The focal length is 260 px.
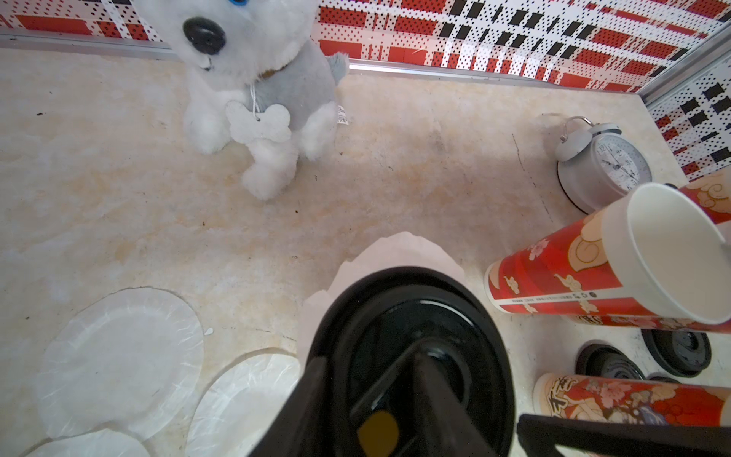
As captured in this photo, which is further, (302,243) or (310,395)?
(302,243)

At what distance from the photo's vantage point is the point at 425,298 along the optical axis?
0.101 metres

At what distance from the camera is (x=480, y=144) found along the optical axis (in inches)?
15.58

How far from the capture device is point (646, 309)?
16.7 cm

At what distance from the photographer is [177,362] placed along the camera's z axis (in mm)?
229

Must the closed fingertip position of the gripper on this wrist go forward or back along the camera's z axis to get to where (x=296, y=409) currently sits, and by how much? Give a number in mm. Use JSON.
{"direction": "back", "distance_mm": 27}

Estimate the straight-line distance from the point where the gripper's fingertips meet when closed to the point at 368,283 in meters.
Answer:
0.030

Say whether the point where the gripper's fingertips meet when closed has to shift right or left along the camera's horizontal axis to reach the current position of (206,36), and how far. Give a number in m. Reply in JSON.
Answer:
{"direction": "left", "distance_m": 0.094}

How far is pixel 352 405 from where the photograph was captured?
0.088m

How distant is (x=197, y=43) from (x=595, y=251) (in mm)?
290

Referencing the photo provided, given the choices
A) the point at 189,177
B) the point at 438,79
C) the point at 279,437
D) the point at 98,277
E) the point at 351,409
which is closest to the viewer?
the point at 279,437

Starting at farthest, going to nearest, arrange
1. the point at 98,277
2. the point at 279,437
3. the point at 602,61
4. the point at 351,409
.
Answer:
1. the point at 602,61
2. the point at 98,277
3. the point at 351,409
4. the point at 279,437

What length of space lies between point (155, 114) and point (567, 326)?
555mm

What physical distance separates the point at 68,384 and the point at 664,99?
1017 millimetres

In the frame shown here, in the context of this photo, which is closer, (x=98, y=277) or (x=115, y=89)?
(x=98, y=277)

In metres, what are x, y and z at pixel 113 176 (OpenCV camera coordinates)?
(-0.269, -0.049, 0.269)

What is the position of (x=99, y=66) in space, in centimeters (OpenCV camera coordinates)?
(-32.2, -17.7, 30.6)

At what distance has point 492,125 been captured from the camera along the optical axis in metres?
0.415

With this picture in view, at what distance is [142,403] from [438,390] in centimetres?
26.9

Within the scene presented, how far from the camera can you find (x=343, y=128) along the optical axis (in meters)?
0.352

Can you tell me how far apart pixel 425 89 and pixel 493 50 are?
0.569ft

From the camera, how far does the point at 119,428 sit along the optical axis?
8.13 inches

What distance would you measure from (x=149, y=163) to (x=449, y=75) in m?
0.441

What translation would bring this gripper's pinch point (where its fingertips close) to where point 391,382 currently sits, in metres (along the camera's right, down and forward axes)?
(0.008, 0.002, -0.004)

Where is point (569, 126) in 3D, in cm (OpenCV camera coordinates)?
(31.1, -14.4, 39.9)

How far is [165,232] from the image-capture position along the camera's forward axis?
0.262m

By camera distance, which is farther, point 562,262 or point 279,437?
point 562,262
